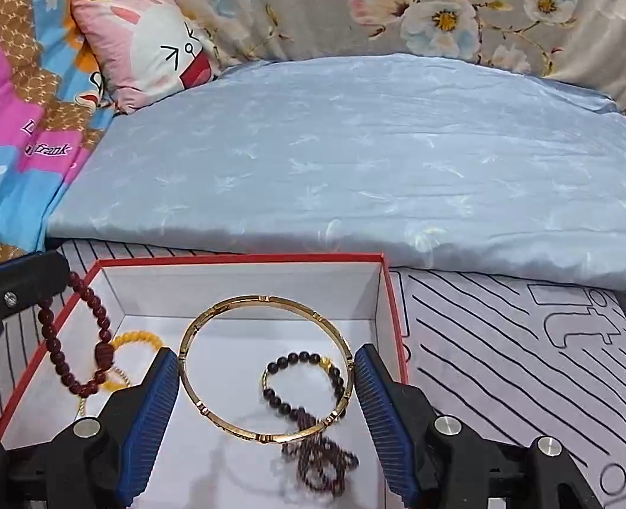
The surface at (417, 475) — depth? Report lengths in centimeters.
7 centimeters
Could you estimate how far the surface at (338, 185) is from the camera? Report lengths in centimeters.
40 centimeters
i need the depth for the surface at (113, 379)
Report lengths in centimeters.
24 centimeters
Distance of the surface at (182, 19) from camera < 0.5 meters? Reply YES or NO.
NO
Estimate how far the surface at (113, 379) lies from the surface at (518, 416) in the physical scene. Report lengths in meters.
0.30 meters
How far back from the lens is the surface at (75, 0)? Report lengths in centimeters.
59 centimeters
